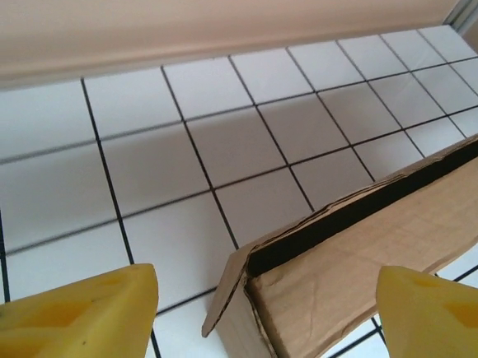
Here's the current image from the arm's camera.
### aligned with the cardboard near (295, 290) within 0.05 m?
no

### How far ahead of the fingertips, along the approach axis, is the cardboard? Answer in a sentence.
The remaining forward travel before the fingers are even with the cardboard is 0.050 m.

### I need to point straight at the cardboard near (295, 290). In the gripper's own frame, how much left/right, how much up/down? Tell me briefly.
Shift 0.015 m right and 0.059 m down.

